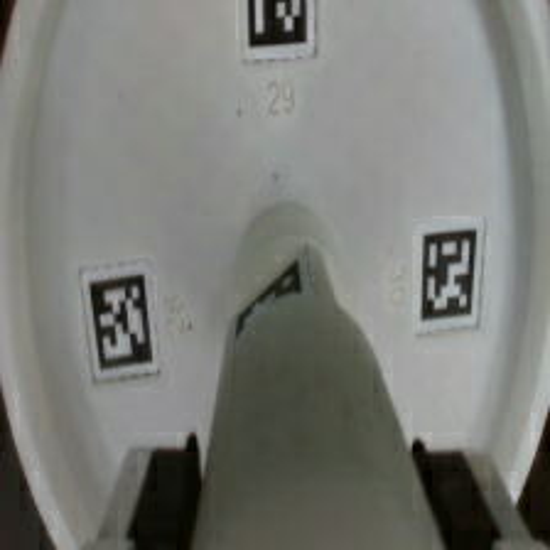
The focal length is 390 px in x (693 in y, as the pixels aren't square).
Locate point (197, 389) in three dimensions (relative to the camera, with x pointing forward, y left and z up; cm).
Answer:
(15.2, 3.2, -2.6)

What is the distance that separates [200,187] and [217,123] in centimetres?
1.4

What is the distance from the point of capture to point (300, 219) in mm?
138

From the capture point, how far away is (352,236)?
0.145 meters

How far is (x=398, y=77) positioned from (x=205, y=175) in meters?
0.071

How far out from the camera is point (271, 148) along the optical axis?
137 millimetres

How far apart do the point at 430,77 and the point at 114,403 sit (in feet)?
0.445

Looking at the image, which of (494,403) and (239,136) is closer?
(239,136)

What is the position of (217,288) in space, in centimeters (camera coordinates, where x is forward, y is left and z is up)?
(14.5, 2.3, -0.4)

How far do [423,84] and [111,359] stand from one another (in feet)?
0.419

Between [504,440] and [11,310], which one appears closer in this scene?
[11,310]

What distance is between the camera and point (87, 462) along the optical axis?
0.500ft

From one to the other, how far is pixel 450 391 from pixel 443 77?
0.229 ft

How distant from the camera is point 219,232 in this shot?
142 millimetres

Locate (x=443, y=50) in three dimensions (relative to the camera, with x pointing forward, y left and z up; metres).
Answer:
(0.135, -0.057, 0.043)

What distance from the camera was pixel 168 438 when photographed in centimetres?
15.5

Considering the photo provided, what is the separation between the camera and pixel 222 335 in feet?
0.487

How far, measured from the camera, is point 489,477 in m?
0.077

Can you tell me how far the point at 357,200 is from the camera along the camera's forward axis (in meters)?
0.142

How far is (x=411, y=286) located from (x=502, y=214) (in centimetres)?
3.6
